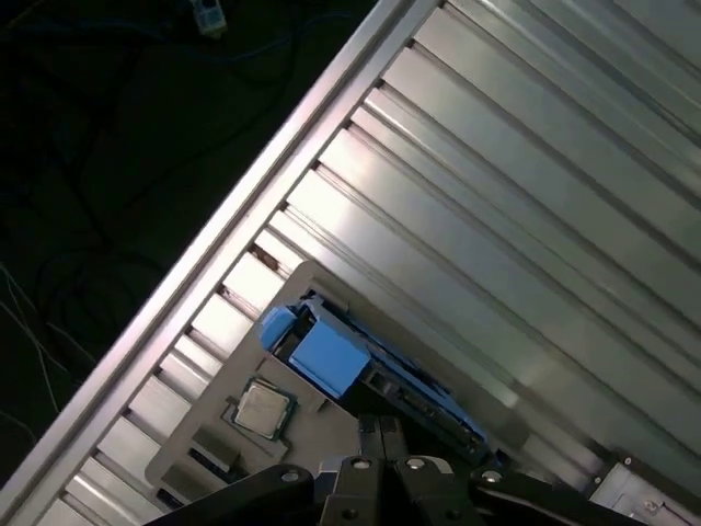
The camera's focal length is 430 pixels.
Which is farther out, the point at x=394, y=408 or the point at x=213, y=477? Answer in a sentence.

My answer is the point at x=213, y=477.

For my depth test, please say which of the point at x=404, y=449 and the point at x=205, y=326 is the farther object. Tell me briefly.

The point at x=205, y=326, I'd say.

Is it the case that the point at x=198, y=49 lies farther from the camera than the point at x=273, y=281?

Yes

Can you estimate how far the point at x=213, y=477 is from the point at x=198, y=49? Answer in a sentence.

I'd say 1171 mm.

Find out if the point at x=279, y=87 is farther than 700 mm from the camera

Yes

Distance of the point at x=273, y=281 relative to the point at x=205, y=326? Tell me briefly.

roughly 62 mm

